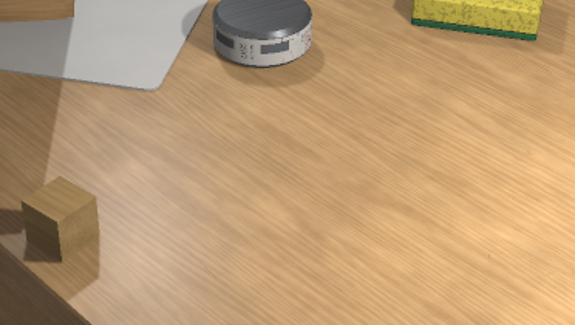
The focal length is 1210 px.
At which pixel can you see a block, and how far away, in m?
(61, 218), 0.804 m

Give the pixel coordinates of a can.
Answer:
[261,27]

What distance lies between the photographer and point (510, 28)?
1.06 metres

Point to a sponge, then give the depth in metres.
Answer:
[479, 0], 1.060 metres

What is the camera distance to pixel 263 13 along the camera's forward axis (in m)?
1.03

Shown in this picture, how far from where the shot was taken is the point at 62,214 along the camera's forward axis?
31.79 inches

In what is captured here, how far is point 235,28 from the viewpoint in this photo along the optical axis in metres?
1.01
